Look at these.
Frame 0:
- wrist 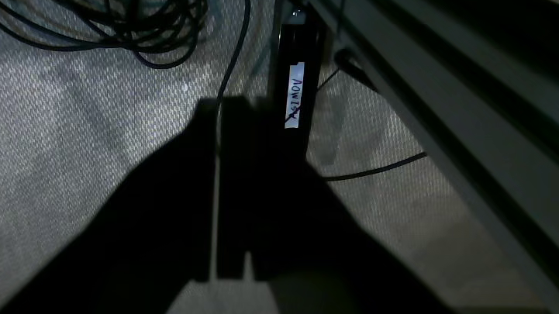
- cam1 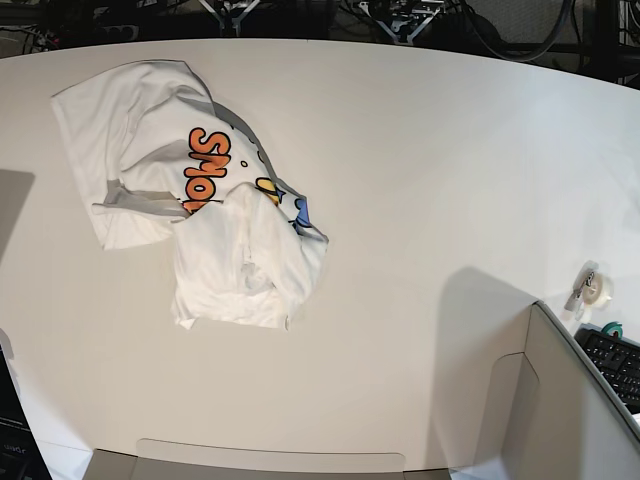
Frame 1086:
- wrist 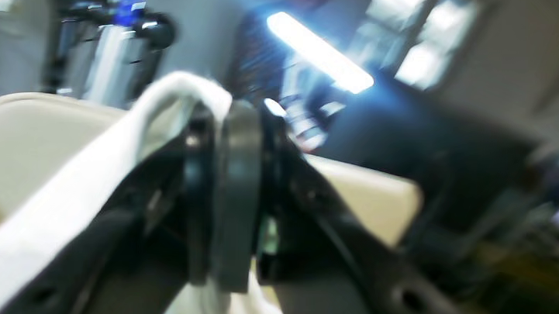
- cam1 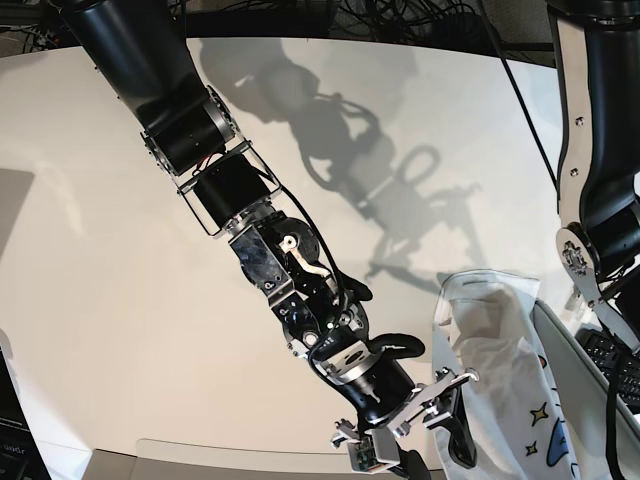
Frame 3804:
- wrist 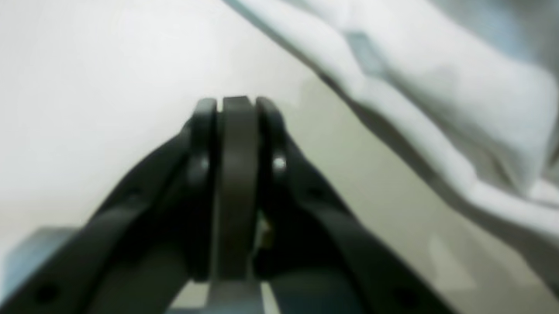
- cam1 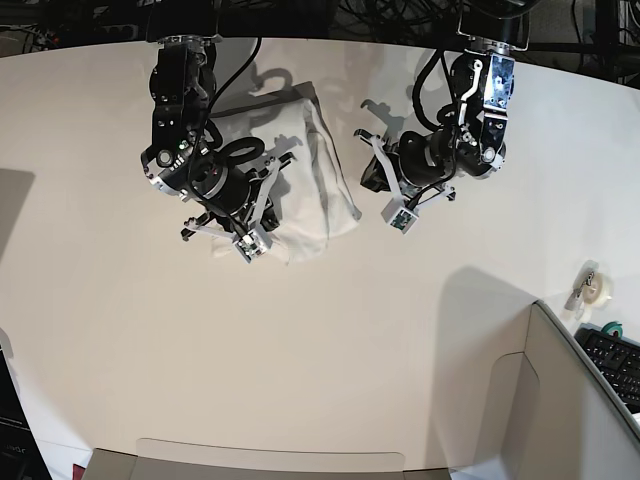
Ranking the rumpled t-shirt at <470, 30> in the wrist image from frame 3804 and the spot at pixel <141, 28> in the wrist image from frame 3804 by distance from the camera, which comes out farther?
the rumpled t-shirt at <470, 30> in the wrist image from frame 3804
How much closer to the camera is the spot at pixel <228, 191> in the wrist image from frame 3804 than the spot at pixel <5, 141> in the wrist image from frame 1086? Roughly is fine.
342 mm
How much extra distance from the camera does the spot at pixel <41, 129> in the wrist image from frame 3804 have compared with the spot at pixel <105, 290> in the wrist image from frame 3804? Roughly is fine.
39 mm
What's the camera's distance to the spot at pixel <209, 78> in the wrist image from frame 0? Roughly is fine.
625 mm
